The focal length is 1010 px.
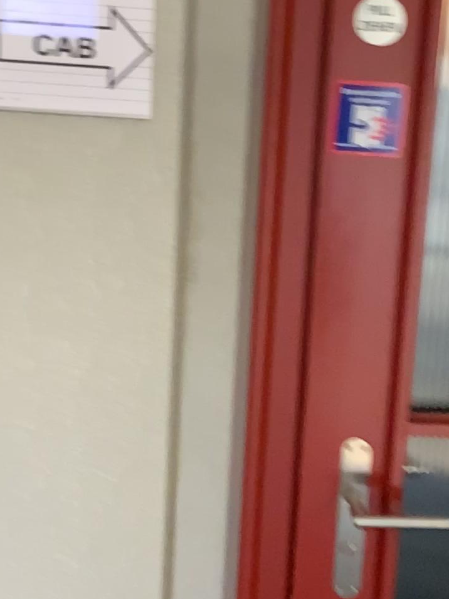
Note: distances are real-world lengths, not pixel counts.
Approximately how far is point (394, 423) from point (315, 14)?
1.80ft

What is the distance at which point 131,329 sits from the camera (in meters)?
1.27

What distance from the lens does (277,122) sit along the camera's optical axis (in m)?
1.28

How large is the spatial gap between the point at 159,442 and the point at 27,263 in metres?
0.28

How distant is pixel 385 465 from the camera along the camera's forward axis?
1.38 m

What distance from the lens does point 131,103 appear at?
3.90 ft

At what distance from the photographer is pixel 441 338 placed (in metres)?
3.86

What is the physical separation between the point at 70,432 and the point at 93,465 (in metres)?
0.05

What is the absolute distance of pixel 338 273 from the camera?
4.32ft

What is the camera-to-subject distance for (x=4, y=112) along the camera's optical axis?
46.9 inches

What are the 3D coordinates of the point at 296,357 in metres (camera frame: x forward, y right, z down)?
(1.35, 0.10, 0.08)

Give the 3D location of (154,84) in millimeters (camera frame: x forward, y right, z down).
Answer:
(1191, -82, -255)

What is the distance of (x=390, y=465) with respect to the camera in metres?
1.38

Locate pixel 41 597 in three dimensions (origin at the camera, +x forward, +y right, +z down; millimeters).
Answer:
(1349, -240, 393)

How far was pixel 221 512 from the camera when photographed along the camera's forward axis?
1325 millimetres
